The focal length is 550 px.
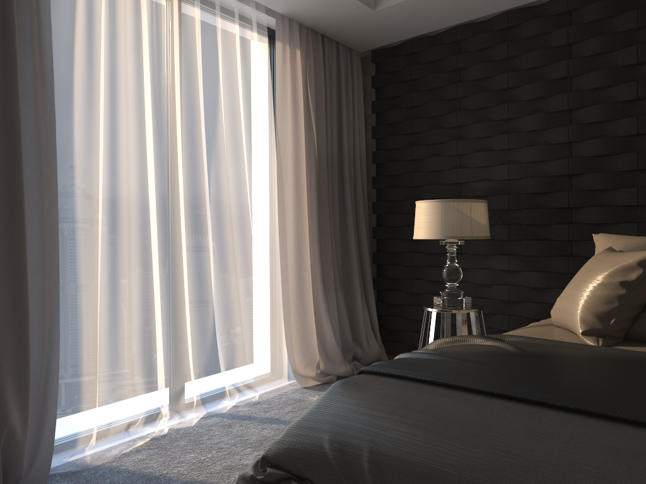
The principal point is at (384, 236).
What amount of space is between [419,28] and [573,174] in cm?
153

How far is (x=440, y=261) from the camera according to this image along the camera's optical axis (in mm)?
4023

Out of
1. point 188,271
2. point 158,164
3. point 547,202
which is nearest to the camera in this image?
point 158,164

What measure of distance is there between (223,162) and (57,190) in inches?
39.5

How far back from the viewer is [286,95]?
12.1 feet

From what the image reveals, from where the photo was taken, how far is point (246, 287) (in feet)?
11.3

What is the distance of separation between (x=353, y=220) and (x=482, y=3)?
5.85 feet

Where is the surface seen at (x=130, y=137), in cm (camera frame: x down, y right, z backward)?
(-50, -127, -277)

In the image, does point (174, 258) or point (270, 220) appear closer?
point (174, 258)

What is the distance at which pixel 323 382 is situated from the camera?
3828mm

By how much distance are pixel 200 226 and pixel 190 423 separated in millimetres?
1081

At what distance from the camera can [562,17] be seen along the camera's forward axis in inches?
134

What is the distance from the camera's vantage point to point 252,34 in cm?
346

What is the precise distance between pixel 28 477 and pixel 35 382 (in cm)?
39

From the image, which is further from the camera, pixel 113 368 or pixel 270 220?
pixel 270 220

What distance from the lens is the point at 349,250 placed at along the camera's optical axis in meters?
4.17

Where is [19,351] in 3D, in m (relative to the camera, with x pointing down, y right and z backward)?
(0.45, -1.42, -2.16)

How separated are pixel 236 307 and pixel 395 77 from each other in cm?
214

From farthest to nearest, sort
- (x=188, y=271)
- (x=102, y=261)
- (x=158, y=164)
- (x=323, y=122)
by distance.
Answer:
(x=323, y=122) → (x=188, y=271) → (x=158, y=164) → (x=102, y=261)

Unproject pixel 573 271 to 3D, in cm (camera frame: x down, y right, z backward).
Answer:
(21, 114, -335)

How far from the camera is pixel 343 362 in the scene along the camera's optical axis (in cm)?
392

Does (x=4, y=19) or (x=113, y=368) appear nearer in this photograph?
(x=4, y=19)

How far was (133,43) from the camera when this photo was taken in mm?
2784
